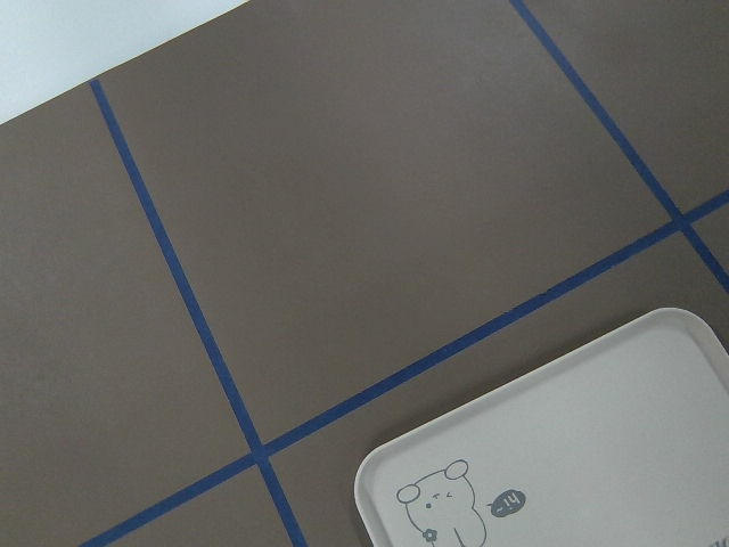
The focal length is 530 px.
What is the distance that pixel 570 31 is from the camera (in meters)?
0.502

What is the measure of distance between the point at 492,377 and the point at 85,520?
1.137ft

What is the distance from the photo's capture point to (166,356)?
45.2cm

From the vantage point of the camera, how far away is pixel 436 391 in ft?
1.407

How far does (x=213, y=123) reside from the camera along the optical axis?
0.505m

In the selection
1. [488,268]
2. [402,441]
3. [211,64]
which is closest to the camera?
[402,441]

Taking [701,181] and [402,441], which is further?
[701,181]

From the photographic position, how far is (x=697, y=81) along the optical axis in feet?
1.575

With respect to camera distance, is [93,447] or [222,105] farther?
[222,105]

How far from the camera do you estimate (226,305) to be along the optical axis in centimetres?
46.0

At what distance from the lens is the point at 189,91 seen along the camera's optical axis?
0.515 meters

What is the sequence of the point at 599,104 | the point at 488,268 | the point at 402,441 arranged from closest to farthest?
the point at 402,441, the point at 488,268, the point at 599,104

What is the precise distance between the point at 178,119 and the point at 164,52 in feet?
0.255

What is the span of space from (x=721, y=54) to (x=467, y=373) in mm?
379

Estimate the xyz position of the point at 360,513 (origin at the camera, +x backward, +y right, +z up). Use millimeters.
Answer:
(-401, -3, -179)

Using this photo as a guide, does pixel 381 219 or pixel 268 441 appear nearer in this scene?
pixel 268 441

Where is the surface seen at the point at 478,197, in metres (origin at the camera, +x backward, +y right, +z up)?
(-0.467, 0.100, 0.070)

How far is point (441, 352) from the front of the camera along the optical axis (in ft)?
1.432

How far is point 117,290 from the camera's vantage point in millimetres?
470

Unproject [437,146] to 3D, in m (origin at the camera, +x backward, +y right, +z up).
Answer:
(-0.483, 0.066, 0.119)

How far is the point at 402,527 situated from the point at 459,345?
0.146m

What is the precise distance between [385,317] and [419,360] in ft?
0.150

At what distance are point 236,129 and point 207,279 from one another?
0.483ft
